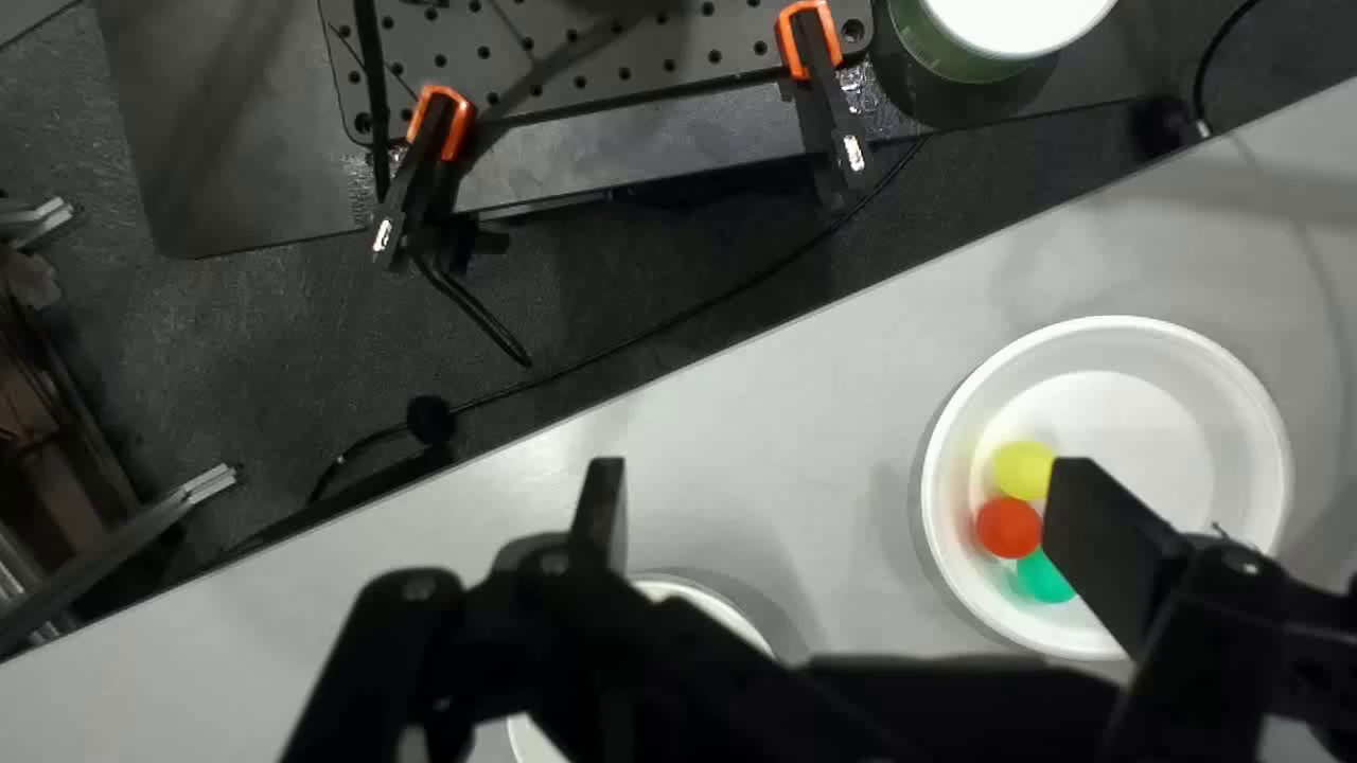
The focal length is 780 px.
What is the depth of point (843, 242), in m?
1.260
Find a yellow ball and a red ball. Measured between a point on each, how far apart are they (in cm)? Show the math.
Yellow ball: pixel (1024, 459), depth ≈ 48.9 cm
Red ball: pixel (1005, 520), depth ≈ 48.5 cm
Gap in the image plane ≈ 4.0 cm
Depth gap = 48.9 − 48.5 = 0.4 cm
Distance = √(gap in the image plane² + depth gap²) = √(4.0² + 0.4²) = 4.0 cm
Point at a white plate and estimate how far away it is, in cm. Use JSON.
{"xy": [1118, 388], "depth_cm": 50.3}
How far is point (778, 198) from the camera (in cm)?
124.9
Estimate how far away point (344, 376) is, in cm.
134.5
